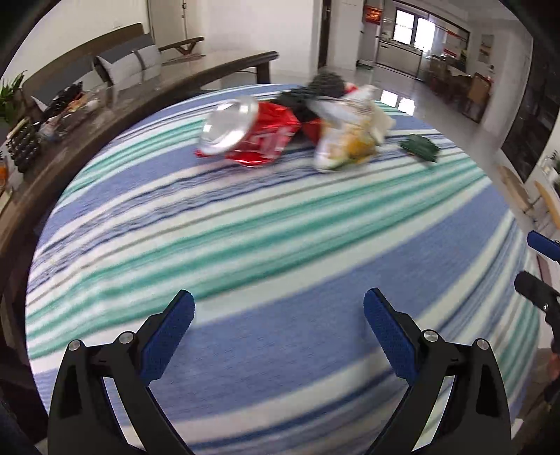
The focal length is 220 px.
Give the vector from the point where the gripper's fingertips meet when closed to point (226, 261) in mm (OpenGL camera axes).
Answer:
(-35, 17, -8)

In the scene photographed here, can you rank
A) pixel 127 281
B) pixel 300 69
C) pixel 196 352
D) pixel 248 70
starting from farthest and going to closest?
1. pixel 300 69
2. pixel 248 70
3. pixel 127 281
4. pixel 196 352

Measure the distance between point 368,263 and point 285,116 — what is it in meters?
0.134

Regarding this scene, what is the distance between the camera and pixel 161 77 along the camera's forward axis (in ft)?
1.377

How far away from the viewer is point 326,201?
17.3 cm

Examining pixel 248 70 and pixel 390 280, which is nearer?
pixel 390 280

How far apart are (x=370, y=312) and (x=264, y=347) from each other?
2.42 inches

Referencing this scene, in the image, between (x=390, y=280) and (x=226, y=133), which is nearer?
(x=390, y=280)

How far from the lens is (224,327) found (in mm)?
113

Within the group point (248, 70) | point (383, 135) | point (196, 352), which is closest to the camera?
point (196, 352)

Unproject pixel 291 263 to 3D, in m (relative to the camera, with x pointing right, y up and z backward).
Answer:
(0.007, -0.018, -0.139)

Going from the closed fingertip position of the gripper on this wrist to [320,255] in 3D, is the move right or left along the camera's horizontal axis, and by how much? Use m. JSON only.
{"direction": "right", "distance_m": 0.027}

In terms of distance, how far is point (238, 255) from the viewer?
14.2 cm

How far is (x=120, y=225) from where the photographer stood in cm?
15.5

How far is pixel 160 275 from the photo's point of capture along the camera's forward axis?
5.14 inches

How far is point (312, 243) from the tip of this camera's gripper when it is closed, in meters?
0.040

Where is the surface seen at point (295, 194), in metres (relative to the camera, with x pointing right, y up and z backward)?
(0.013, 0.034, -0.177)

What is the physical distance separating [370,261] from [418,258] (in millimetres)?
44

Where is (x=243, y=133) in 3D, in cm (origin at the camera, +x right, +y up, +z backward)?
(-2.9, 7.8, -15.3)

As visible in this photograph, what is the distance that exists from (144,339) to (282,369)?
0.072m

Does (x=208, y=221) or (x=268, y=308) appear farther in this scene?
(x=208, y=221)

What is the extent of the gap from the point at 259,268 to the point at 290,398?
8.2 centimetres

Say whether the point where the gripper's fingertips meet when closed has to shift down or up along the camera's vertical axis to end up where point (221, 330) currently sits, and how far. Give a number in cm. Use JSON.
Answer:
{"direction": "down", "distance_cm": 2.1}

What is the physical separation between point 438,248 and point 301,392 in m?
0.152

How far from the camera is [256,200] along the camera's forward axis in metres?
0.172

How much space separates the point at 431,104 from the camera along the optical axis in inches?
81.86

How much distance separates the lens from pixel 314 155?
0.211 metres
